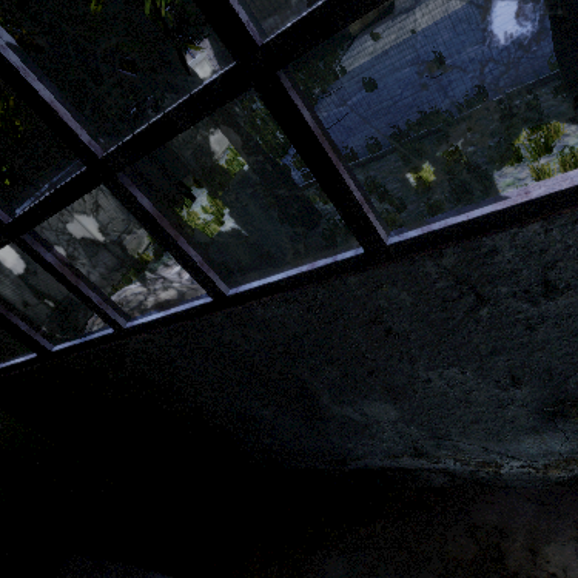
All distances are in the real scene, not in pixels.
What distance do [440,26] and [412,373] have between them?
640 inches

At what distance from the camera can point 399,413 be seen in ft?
12.5

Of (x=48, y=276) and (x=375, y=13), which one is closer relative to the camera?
(x=48, y=276)

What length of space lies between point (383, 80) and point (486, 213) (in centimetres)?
1468

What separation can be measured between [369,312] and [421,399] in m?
0.96

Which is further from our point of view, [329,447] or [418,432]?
[329,447]

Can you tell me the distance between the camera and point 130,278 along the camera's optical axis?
52.1 feet

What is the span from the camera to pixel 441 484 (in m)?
4.43

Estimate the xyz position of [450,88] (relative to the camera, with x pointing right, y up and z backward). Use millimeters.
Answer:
(3913, 4801, -11720)

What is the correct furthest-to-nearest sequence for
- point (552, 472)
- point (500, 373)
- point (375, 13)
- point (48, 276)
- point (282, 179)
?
point (375, 13), point (48, 276), point (282, 179), point (552, 472), point (500, 373)

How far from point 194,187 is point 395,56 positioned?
29.9ft

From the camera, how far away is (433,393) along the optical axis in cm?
350

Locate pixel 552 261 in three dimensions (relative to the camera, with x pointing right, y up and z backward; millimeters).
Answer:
(1332, 141, -2411)

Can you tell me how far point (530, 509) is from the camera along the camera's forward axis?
152 inches

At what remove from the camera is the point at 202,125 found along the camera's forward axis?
69.9ft

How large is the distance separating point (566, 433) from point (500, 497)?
108cm

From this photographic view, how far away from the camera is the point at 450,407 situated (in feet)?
11.7

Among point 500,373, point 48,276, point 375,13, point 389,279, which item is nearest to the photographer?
point 389,279

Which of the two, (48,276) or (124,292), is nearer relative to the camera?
(124,292)

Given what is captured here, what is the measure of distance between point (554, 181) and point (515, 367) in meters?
1.28

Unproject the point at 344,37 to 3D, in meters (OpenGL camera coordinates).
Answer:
(2.76, 12.12, -23.97)

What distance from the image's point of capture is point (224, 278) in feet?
11.7

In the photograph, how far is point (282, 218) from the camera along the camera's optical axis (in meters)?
11.7
